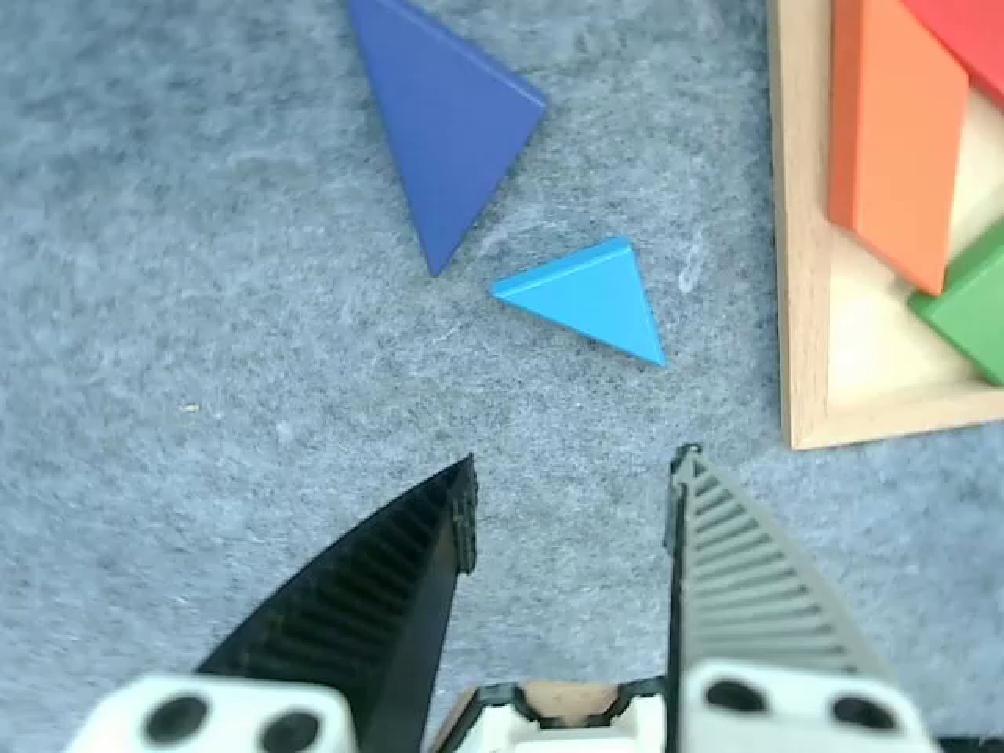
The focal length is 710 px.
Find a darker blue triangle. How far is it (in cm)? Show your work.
Pixel: (461, 113)
Edge pixels: (389, 138), (539, 92)
Apparent span = sqrt((539 - 389)^2 + (138 - 92)^2) = 157 px
Actual span: about 3.1 cm
Distance from the camera = focal length * actual span / apparent span = 710 * 3.1 / 157 = 14.0 cm
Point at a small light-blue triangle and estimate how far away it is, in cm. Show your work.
Pixel: (590, 291)
Edge pixels: (576, 330), (611, 241)
Apparent span = sqrt((611 - 576)^2 + (330 - 241)^2) = 96 px
Actual span: about 2.2 cm
Distance from the camera = focal length * actual span / apparent span = 710 * 2.2 / 96 = 16.3 cm
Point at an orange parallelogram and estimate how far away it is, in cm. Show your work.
Pixel: (901, 90)
Edge pixels: (830, 145), (958, 148)
Apparent span = sqrt((958 - 830)^2 + (148 - 145)^2) = 128 px
Actual span: about 2.5 cm
Distance from the camera = focal length * actual span / apparent span = 710 * 2.5 / 128 = 13.9 cm
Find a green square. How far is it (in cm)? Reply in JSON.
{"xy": [963, 314], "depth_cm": 16.2}
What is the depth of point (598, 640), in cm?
24.1
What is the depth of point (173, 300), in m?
0.170
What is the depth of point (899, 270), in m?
0.157
